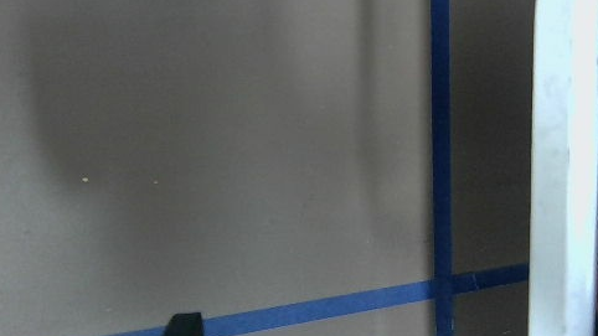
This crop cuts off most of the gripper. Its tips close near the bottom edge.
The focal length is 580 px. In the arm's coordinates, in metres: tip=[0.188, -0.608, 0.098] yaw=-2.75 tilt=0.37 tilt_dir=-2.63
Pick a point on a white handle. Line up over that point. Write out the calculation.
White handle: pixel (567, 187)
Going straight down, the gripper lands at: (277, 232)
Offset right in the picture ≈ 0.026 m
Offset up in the picture ≈ 0.044 m
Picture right, in the arm's axes = (cos(yaw), sin(yaw)) = (cos(-2.75), sin(-2.75)) = (-0.924, -0.382)
Picture up, in the arm's axes = (-sin(yaw), cos(yaw)) = (0.382, -0.924)
Move = offset right × picture right + offset up × picture up = 0.026 × (-0.924, -0.382) + 0.044 × (0.382, -0.924) = (-0.007, -0.051) m
Goal = tip + move = (0.188, -0.608) + (-0.007, -0.051) = (0.181, -0.659) m
Length of the move = √((-0.007)² + (-0.051)²) = 0.051 m
Lined up already (within 0.02 m)? 0.051 ≥ 0.02, so no
